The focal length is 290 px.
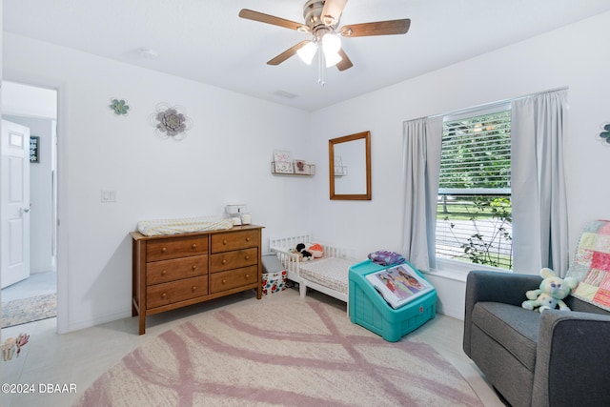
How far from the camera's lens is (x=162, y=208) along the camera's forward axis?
2928mm

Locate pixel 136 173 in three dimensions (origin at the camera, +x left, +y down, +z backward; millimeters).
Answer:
(1638, -288, -2783)

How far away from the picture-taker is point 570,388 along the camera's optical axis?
1.33 meters

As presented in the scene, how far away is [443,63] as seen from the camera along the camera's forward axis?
2.67m

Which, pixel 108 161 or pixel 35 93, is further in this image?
pixel 35 93

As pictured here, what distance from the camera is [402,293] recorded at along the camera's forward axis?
2.45 m

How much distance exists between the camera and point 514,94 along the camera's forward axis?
7.75 feet

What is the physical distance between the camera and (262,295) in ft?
10.8

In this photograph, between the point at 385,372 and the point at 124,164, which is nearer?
the point at 385,372

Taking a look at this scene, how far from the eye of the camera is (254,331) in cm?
247

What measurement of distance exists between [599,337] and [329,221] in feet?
9.35

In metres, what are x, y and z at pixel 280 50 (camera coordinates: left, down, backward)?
(0.21, -1.32, -2.48)

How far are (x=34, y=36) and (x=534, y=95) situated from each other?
4001mm

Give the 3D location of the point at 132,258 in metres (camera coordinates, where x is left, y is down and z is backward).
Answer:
(1.67, 0.53, -2.76)

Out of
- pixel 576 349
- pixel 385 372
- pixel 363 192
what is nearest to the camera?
pixel 576 349

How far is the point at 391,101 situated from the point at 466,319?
2287 millimetres

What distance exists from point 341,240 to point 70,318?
2874 mm

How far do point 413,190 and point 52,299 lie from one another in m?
4.02

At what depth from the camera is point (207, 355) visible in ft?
6.98

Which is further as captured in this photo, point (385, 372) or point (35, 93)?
point (35, 93)

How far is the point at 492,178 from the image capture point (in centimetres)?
260

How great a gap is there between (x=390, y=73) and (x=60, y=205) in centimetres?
326

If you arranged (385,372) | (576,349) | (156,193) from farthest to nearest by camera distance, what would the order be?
(156,193)
(385,372)
(576,349)
